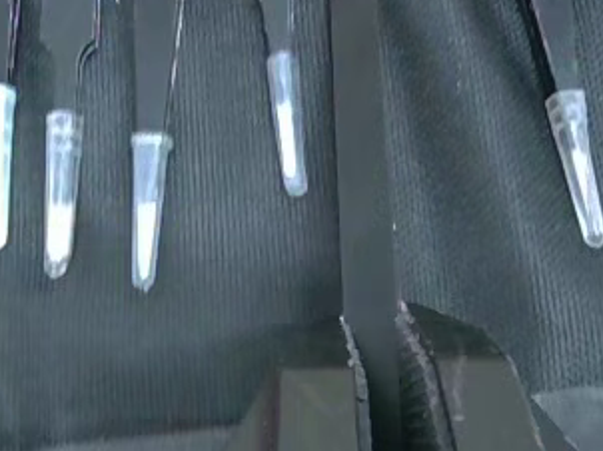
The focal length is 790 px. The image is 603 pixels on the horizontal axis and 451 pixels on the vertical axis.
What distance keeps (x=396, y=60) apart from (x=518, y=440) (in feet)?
0.248

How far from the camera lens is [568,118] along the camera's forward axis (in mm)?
127

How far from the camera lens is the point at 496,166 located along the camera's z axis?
0.410ft

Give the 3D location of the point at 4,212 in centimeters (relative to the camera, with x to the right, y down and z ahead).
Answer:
(-4.5, -0.2, 12.0)

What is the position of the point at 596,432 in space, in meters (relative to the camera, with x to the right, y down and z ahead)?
(0.042, 0.029, 0.110)

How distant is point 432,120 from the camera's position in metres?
0.126

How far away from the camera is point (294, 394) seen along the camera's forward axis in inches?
2.88

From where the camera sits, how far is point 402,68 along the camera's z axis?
0.128 m

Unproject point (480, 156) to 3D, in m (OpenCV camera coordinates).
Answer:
(0.028, -0.011, 0.125)

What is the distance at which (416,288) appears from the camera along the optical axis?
11.9cm

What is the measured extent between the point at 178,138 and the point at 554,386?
6.8 centimetres

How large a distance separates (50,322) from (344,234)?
0.045 meters

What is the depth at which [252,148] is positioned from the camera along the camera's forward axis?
12.2 centimetres

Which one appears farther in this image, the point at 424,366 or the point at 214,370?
the point at 214,370

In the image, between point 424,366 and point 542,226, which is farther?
point 542,226

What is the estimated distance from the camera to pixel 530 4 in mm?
132

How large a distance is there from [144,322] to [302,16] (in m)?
0.055

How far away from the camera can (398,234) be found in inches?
4.72

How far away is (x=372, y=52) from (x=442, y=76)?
0.042 ft
